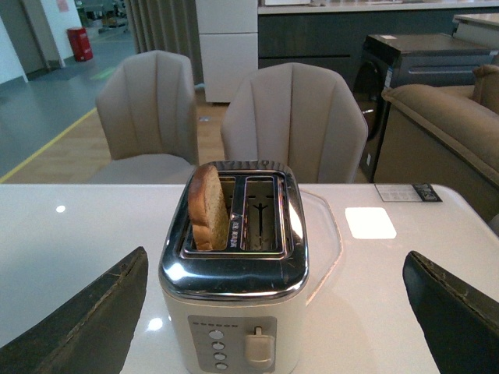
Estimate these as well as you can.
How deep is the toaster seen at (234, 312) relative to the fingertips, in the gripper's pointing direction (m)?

About 0.108 m along the axis.

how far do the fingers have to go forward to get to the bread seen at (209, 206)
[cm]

Roughly 20.9 cm.

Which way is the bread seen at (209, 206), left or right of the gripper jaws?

Left, that's it.

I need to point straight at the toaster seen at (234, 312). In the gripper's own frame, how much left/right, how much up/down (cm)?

Go 2.2 cm left and 16.1 cm down.

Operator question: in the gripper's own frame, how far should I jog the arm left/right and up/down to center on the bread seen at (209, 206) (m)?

You'd move 0.053 m left and 0.116 m down.

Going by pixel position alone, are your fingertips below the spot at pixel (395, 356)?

No.

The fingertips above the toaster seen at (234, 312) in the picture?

Yes.

